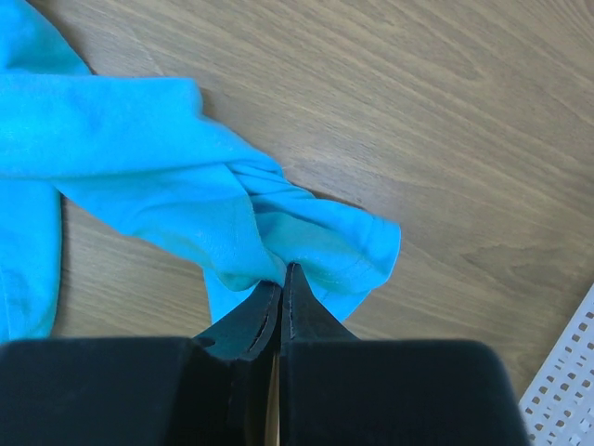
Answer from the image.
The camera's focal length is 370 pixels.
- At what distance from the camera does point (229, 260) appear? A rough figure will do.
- 175 millimetres.
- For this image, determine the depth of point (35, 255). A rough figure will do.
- 200 millimetres.
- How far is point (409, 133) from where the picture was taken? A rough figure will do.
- 229 millimetres.
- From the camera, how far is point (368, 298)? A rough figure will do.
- 247 millimetres.
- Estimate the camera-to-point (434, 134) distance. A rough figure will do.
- 232 millimetres.
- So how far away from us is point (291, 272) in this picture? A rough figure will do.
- 132 millimetres.
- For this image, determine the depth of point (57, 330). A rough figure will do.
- 214 millimetres.
